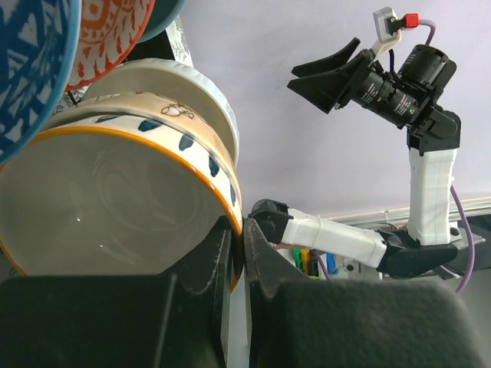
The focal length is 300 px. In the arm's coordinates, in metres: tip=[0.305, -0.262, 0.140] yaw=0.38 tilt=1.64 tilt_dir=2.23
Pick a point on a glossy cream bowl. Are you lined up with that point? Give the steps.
Glossy cream bowl: pixel (110, 195)
Going straight down, the gripper lands at: (59, 253)
Error right in the image ≈ -0.015 m, after correcting for the viewing angle (in raw pixels, the point is right of the landing spot)
Error up in the image ≈ 0.023 m
Image right, in the arm's axes = (cos(yaw), sin(yaw)) = (cos(0.38), sin(0.38)) = (0.929, 0.371)
Image up, in the arm's axes = (-sin(yaw), cos(yaw)) = (-0.371, 0.929)
Move = error right · image right + error up · image up = -0.015 · (0.929, 0.371) + 0.023 · (-0.371, 0.929) = (-0.022, 0.016) m
Goal = tip + move = (0.305, -0.262) + (-0.022, 0.016) = (0.283, -0.246) m
Distance to move = √((-0.022)² + 0.016²) = 0.027 m
Lined up (within 0.02 m)? 0.027 ≥ 0.02, so no
